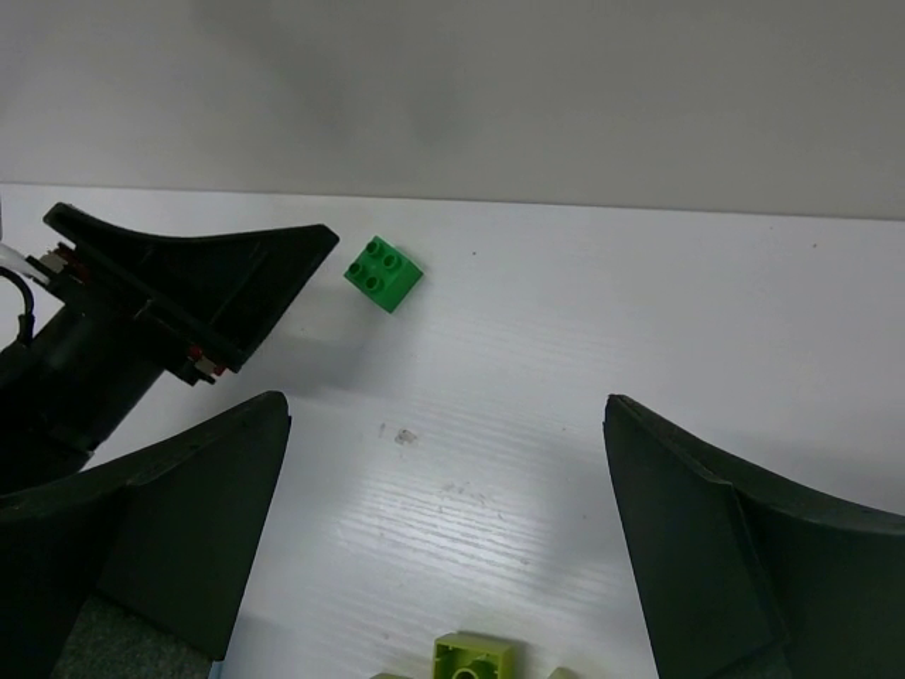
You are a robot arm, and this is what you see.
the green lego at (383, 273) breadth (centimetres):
3.7
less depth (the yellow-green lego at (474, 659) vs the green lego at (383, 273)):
yellow-green lego
